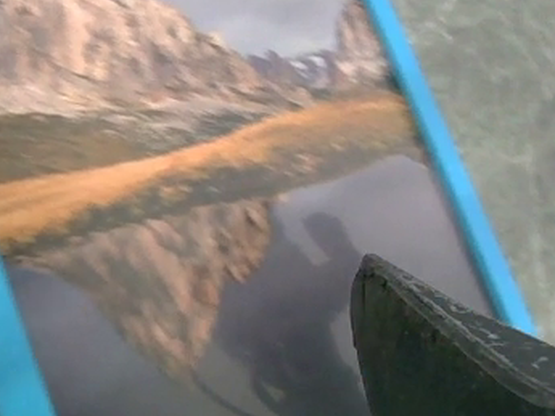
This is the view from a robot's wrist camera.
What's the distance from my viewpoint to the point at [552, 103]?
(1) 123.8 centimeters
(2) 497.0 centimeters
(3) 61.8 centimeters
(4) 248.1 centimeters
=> 3
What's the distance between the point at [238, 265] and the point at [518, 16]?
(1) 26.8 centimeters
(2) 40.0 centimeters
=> 2
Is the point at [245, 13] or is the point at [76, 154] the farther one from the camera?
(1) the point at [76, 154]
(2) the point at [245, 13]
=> 2
